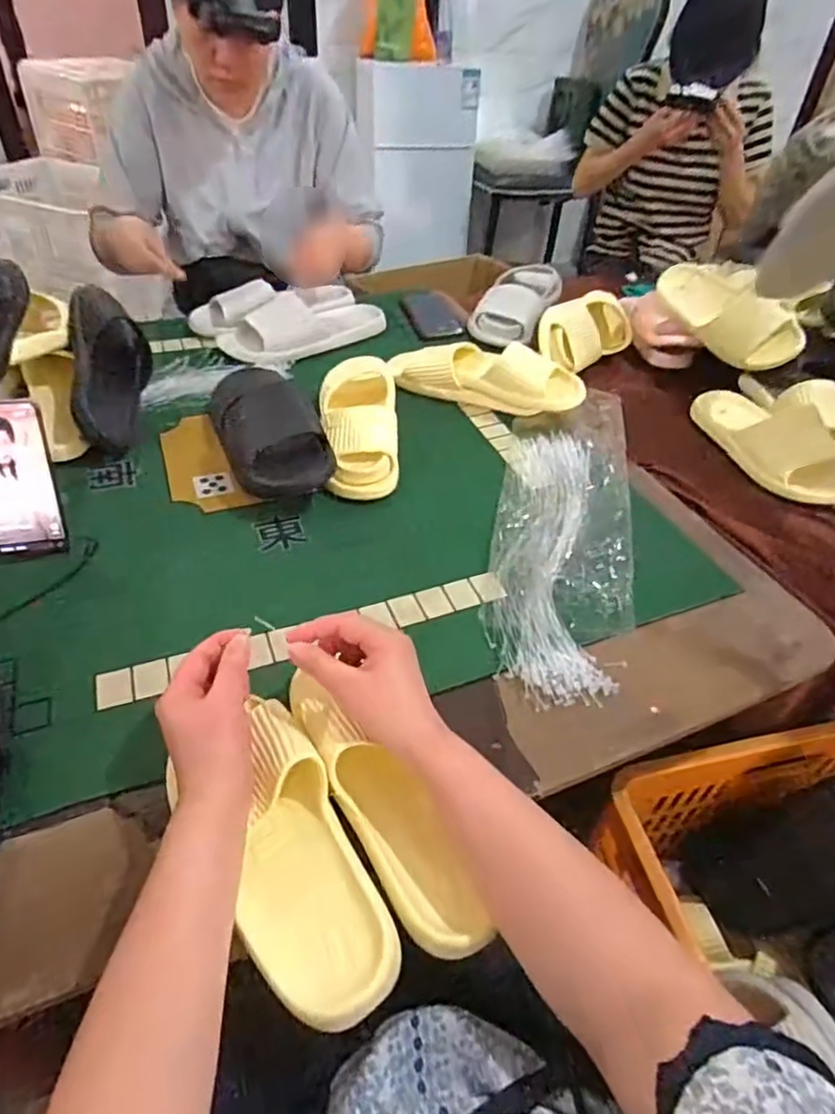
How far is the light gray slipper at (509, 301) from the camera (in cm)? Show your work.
Edges: (544, 264), (491, 347)
Physical span across the view ≈ 17.8 cm
Span in pixels = sqrt((544 - 491)^2 + (347 - 264)^2) = 98 px
Focal length ≈ 630 px
Depth = focal length * physical span / span in pixels = 630 * 17.8 / 98 = 114.4 cm
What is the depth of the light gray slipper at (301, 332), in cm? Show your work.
Edges: (221, 351), (377, 306)
Physical span across the view ≈ 26.7 cm
Span in pixels = sqrt((377 - 221)^2 + (351 - 306)^2) = 162 px
Depth = focal length * physical span / span in pixels = 630 * 26.7 / 162 = 103.8 cm
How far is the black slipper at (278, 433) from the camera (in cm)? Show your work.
Edges: (242, 368), (296, 499)
Physical span across the view ≈ 18.2 cm
Span in pixels = sqrt((296 - 242)^2 + (499 - 368)^2) = 142 px
Depth = focal length * physical span / span in pixels = 630 * 18.2 / 142 = 80.7 cm
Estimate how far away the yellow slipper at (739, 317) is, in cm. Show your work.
Edges: (681, 263), (783, 365)
Physical span across the view ≈ 22.4 cm
Span in pixels = sqrt((783 - 681)^2 + (365 - 263)^2) = 144 px
Depth = focal length * physical span / span in pixels = 630 * 22.4 / 144 = 98.0 cm
